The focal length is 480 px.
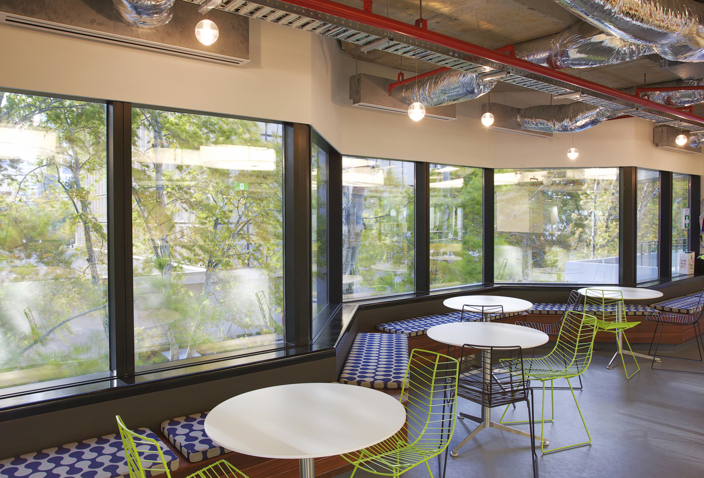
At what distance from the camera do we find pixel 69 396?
288 centimetres

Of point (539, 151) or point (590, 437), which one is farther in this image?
point (539, 151)

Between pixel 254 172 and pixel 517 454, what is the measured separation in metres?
3.07

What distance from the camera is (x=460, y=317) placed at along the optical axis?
613 centimetres

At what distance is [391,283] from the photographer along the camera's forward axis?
6453 mm

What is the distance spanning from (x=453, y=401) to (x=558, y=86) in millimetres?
3069

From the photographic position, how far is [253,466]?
302 centimetres

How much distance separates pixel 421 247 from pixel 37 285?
4.66 m

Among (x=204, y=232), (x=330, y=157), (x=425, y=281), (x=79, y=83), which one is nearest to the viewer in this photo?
(x=79, y=83)

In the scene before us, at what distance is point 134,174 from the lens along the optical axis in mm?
3448

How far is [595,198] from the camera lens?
7667 mm

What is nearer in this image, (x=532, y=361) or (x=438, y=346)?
(x=532, y=361)

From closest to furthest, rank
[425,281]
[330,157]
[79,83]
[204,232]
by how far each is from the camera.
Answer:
[79,83]
[204,232]
[330,157]
[425,281]

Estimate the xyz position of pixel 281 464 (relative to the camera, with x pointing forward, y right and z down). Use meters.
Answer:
(3.12, -0.46, 1.47)

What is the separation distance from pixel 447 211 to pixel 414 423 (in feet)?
12.0

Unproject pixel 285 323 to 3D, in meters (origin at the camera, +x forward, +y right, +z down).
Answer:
(4.20, -0.58, 0.74)

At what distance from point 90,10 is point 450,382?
3.80m

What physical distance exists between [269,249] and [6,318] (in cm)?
190

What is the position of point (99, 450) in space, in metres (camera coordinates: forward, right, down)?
(2.80, -1.48, 1.24)

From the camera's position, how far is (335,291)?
5756mm

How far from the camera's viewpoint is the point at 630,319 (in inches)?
267

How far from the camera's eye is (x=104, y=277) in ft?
10.9

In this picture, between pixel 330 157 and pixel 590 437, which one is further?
pixel 330 157
